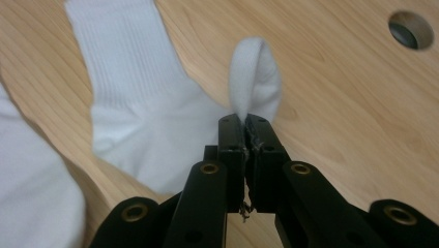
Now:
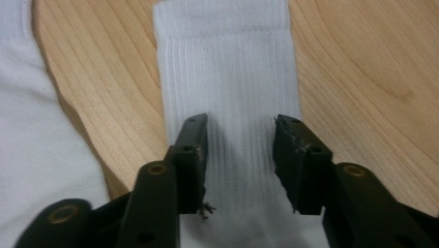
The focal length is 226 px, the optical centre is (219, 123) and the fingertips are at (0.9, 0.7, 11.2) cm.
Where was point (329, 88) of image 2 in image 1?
[212, 83]
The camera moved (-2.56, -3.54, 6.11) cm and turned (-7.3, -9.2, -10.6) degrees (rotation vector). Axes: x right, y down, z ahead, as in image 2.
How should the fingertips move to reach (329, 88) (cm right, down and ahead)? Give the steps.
Same point in image 1: (212, 83)
Lens distortion: small
Corrected for the turn = (212, 83) rotated by (7.3, 9.2, 10.6) degrees = (259, 55)
Shift in x = 259 − 329 = -70 px
Pixels from centre = 259 − 219 = 40 px
Depth = (focal length × move right − pixels from centre × move ahead) ÷ shift = (226 × (-2.56) − 40 × 6.11) ÷ (-70) = (-578.56 − 244.4) ÷ (-70) = -822.96 ÷ (-70) = 11.8 cm
Right of the camera = (x − centre x) × depth ÷ focal length = (329 − 219) × 11.8 ÷ 226 = 5.7 cm
Down from the camera = (y − centre y) × depth ÷ focal length = (88 − 123) × 11.8 ÷ 226 = -1.8 cm
Offset = (right, down, depth) − fingertips = (5.7, -1.8, 11.8) − (0.9, 0.7, 11.2) = (4.8, -2.5, 0.6) cm
Would closing now pinch that exact spot? no
